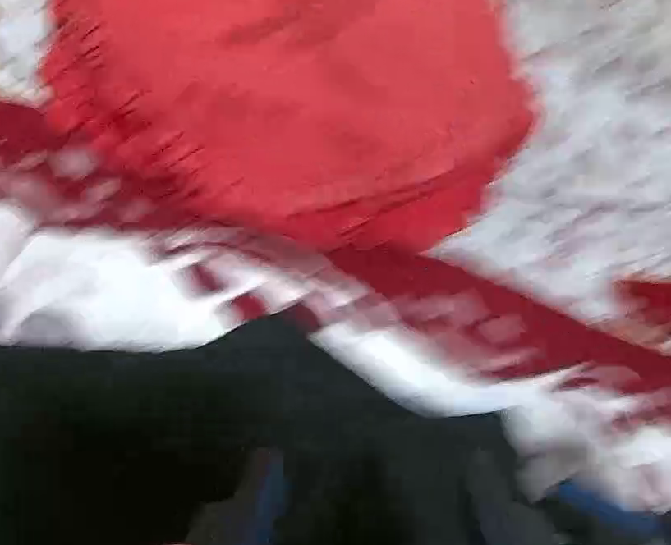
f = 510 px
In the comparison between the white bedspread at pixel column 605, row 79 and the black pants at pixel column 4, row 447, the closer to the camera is the black pants.
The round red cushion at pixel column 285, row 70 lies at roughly 322 millimeters from the camera.
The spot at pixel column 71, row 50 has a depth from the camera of 316 millimeters.
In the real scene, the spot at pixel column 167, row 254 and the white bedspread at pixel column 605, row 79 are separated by 613 millimeters, point to point.
